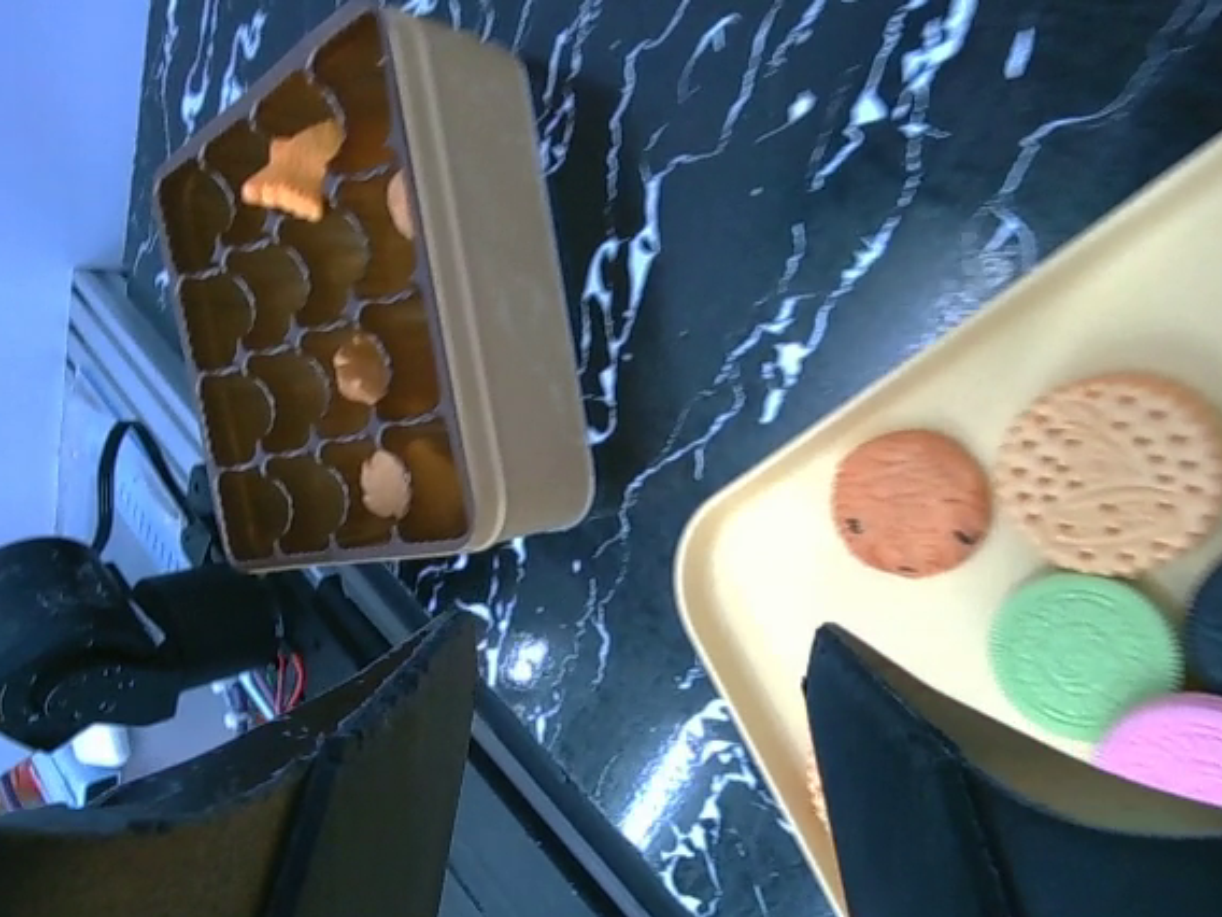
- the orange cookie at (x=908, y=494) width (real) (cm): 4.2
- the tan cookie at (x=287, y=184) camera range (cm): 30.1
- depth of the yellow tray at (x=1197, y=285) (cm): 18.5
